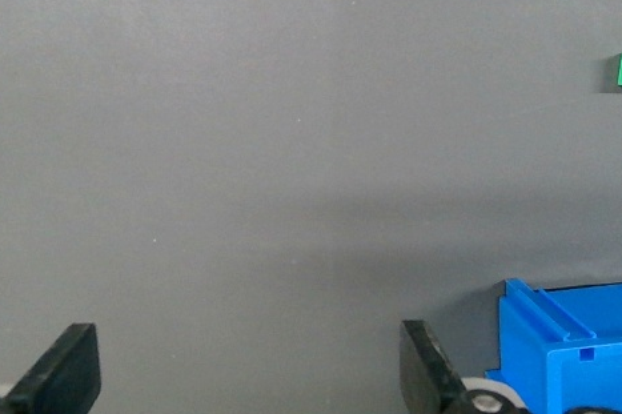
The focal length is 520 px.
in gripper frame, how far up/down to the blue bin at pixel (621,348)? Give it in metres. down by 0.133
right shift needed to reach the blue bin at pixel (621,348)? yep
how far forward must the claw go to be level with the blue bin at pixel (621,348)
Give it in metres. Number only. 0.290
